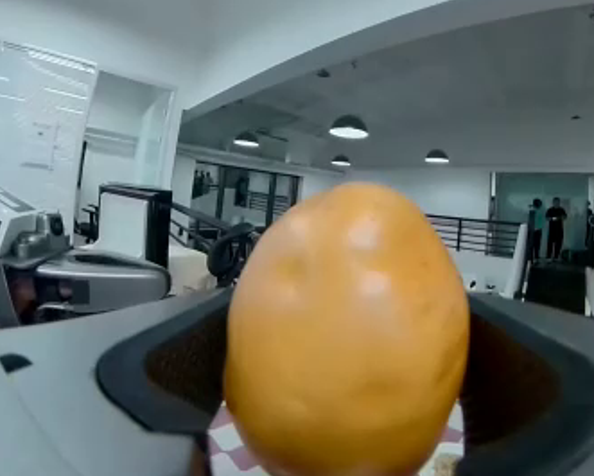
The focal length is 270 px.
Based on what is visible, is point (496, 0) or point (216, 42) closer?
point (496, 0)

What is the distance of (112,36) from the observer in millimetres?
2354

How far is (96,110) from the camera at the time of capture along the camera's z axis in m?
2.822

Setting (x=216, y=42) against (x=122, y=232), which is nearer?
(x=122, y=232)

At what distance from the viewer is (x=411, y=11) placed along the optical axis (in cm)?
82.2

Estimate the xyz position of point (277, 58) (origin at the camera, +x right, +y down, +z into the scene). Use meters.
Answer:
(-0.174, -1.223, 1.606)

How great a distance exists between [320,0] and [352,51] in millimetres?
462

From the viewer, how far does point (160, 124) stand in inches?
122.72

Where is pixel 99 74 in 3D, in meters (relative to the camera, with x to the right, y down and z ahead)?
(-2.477, -1.769, 2.557)

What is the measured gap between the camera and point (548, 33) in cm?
171.4

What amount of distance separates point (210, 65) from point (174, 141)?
40.30 inches

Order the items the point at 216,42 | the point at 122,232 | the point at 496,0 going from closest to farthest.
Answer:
the point at 496,0 → the point at 122,232 → the point at 216,42

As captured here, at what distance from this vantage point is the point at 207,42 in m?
2.813

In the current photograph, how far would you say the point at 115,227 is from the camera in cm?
124.7

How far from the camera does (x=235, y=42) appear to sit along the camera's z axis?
2.165 meters

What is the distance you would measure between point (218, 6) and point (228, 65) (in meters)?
1.422

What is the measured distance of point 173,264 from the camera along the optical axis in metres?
1.719

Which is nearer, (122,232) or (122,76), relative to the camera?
(122,232)

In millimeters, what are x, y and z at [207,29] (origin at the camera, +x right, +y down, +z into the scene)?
(-1307, -2643, 2850)

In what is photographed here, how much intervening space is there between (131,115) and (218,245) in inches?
128.57

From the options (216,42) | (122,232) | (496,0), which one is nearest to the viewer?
(496,0)

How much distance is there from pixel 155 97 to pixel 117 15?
3.758 feet

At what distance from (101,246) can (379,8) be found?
1837 millimetres
